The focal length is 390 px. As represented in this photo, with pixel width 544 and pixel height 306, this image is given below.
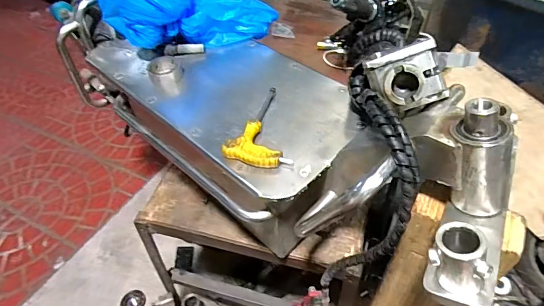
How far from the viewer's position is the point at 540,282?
2.820 ft

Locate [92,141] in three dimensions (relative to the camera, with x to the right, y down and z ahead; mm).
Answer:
(-582, -41, 1286)

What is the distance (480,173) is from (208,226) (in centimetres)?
40.6

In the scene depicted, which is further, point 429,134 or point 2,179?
point 2,179

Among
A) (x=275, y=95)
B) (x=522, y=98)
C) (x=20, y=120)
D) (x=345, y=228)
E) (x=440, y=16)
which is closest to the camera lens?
(x=275, y=95)

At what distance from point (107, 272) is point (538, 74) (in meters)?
1.091

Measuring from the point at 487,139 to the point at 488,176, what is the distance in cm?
3.6

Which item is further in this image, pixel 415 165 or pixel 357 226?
pixel 357 226

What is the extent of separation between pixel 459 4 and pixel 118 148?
1.067 metres

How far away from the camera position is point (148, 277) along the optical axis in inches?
38.03

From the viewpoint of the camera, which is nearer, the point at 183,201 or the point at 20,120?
the point at 183,201

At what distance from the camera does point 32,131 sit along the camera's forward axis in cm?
130.7

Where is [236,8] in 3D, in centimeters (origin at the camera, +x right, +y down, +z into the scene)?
(-5.7, -23.0, 60.7)

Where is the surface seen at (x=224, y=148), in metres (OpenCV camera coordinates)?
(-0.055, -0.006, 0.457)

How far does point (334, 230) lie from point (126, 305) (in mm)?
388

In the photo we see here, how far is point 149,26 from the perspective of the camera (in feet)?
1.879

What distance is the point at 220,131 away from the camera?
506 millimetres

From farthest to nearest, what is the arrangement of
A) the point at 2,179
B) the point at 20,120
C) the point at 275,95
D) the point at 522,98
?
the point at 20,120, the point at 2,179, the point at 522,98, the point at 275,95

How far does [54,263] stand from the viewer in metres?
0.959

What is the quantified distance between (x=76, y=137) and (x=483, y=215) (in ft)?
4.098

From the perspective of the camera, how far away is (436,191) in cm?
39.0

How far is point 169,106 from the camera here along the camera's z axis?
23.21 inches

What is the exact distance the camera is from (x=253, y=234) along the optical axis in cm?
58.7
